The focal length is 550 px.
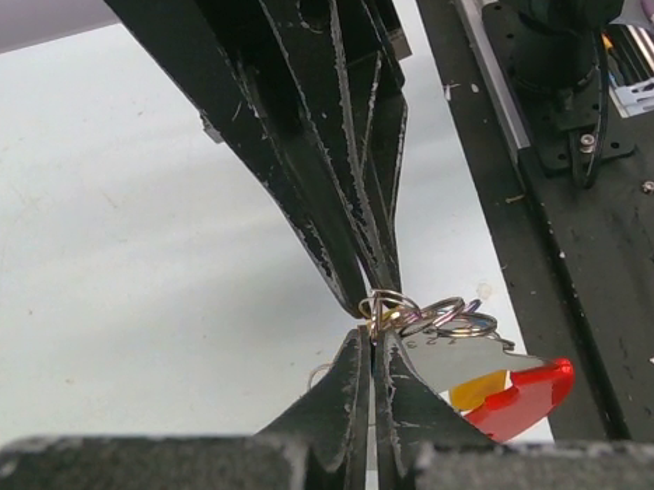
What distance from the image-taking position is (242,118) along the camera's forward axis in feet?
0.50

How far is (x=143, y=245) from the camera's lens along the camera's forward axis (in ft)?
1.52

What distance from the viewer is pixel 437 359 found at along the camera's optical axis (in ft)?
0.55

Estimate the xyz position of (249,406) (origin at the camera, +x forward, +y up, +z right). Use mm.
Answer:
(368, -109, -51)

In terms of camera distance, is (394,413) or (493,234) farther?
(493,234)

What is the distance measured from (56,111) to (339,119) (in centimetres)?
51.9

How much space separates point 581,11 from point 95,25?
55.5 cm

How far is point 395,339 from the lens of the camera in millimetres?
135

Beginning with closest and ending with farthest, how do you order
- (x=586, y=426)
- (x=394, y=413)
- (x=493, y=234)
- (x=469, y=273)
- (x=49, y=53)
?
(x=394, y=413)
(x=586, y=426)
(x=469, y=273)
(x=493, y=234)
(x=49, y=53)

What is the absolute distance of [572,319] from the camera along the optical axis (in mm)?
356

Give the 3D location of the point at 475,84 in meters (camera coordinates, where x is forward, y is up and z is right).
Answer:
(0.490, 0.144, 0.134)

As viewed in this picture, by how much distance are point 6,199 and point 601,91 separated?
0.52m

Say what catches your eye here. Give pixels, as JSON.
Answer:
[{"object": "keyring", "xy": [531, 401]}]

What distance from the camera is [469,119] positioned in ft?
1.54

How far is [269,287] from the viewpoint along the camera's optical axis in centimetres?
41.3

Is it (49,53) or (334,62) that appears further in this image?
(49,53)

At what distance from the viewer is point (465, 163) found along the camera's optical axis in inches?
16.99

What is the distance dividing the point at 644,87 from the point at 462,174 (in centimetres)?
16.6
